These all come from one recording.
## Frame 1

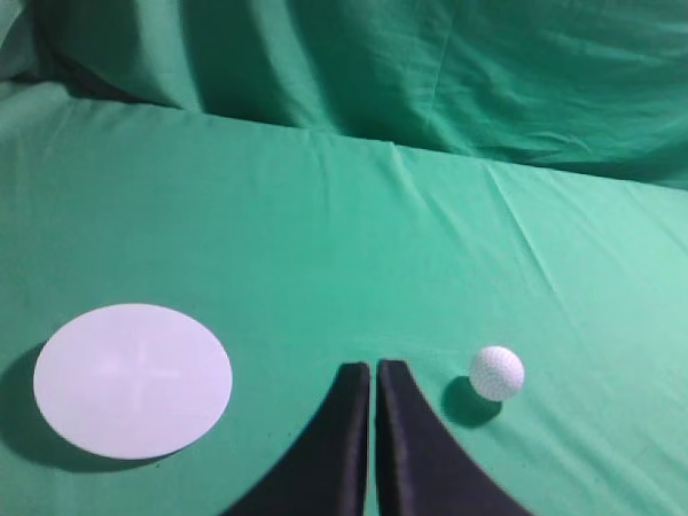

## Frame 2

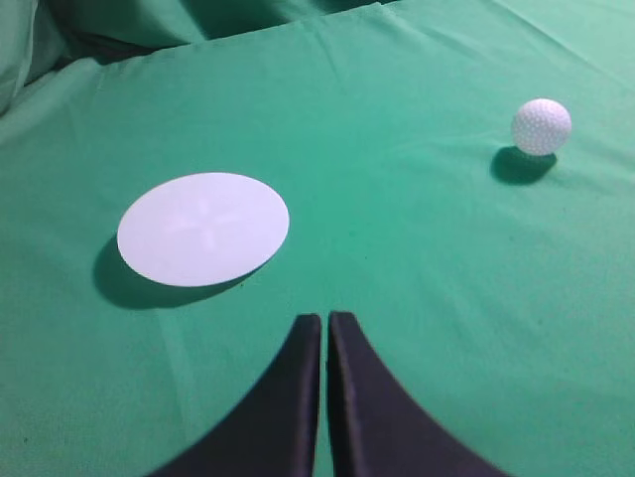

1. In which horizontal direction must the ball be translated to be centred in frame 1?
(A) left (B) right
A
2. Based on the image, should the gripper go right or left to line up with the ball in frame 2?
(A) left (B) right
B
